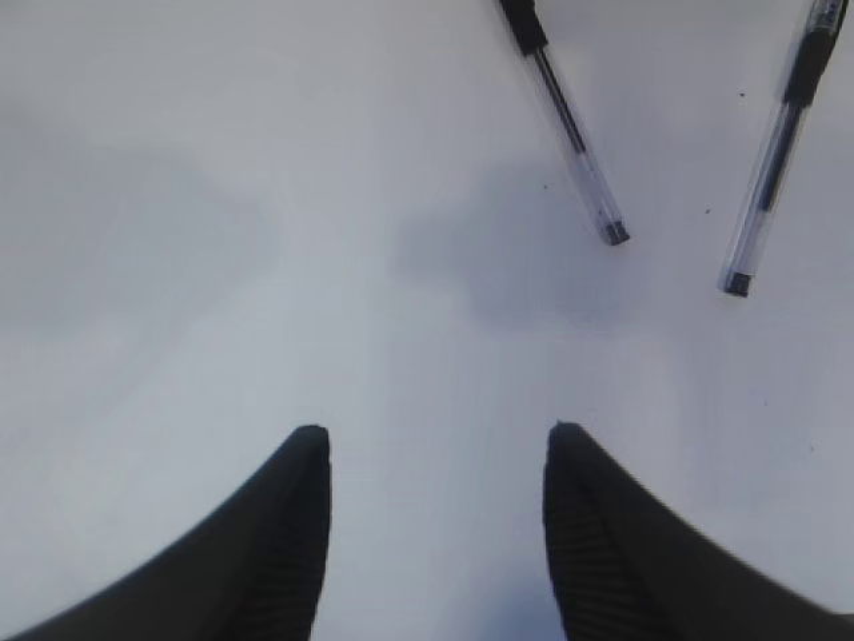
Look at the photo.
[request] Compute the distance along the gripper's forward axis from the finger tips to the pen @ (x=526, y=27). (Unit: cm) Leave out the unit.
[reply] 17.9
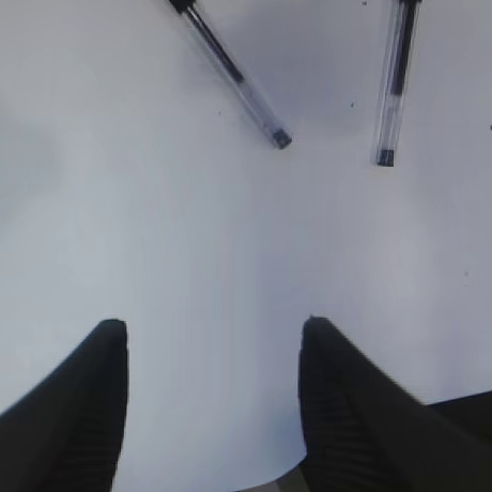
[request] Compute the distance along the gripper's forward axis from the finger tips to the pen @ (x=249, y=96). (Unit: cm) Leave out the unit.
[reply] 17.2
